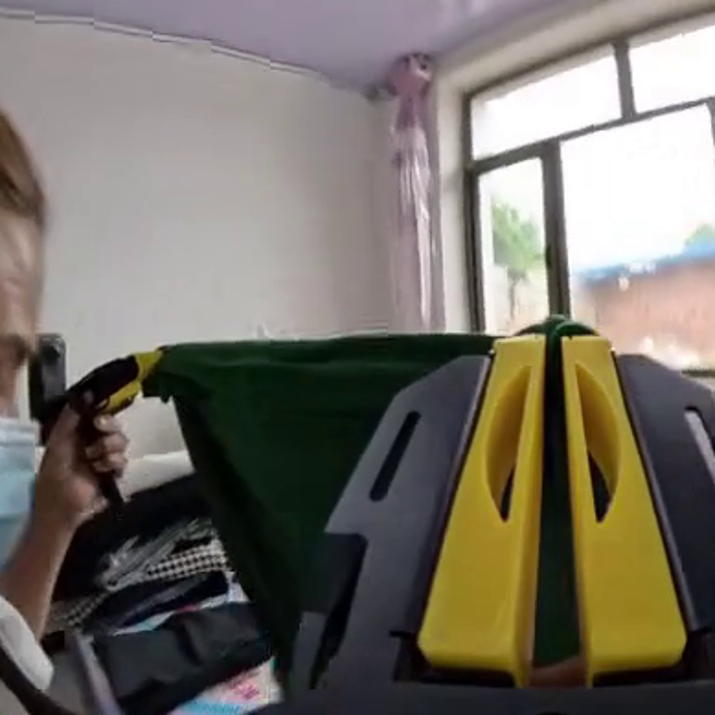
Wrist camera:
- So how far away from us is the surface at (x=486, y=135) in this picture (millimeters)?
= 3367
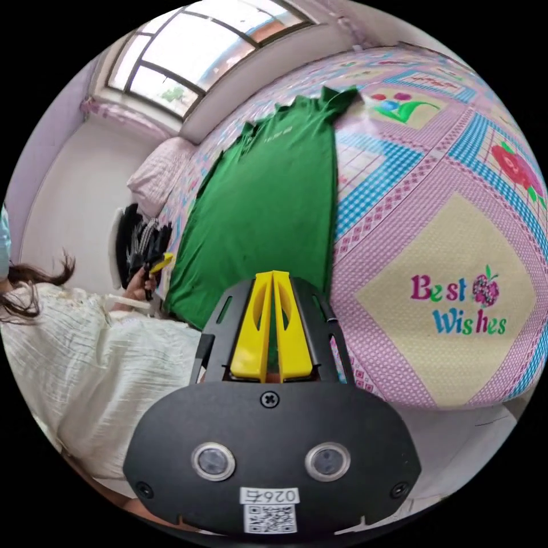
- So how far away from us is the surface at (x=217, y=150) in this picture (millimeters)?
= 835
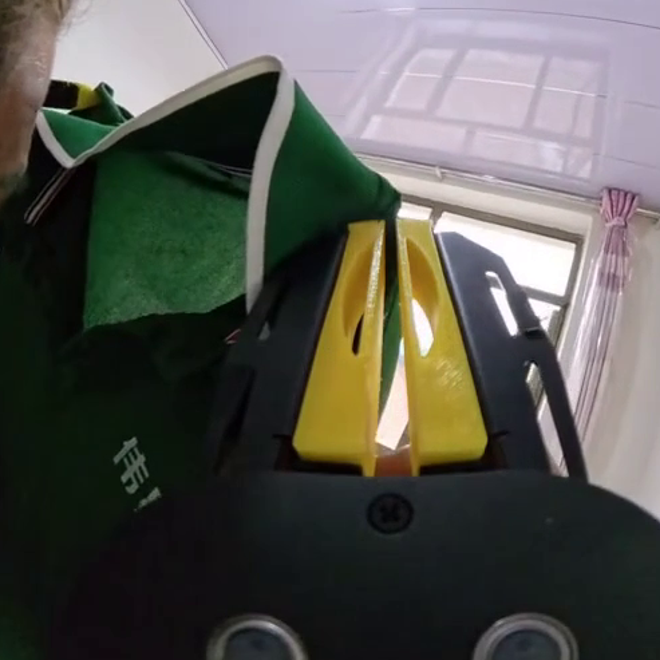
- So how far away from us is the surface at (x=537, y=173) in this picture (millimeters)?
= 2281
